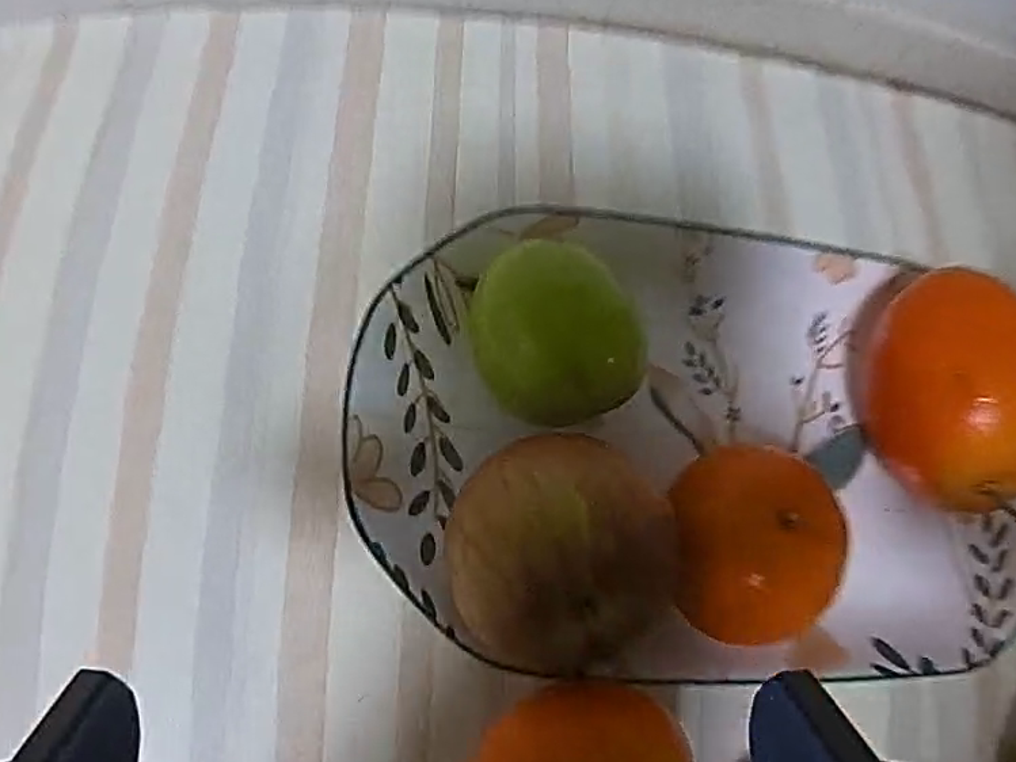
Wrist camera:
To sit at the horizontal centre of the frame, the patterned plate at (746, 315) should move left.
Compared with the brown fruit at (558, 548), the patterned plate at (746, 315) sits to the right in the photo.
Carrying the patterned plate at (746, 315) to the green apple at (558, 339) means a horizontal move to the left in the frame.
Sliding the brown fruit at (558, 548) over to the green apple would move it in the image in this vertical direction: up.
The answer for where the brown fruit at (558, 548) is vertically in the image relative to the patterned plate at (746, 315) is down.
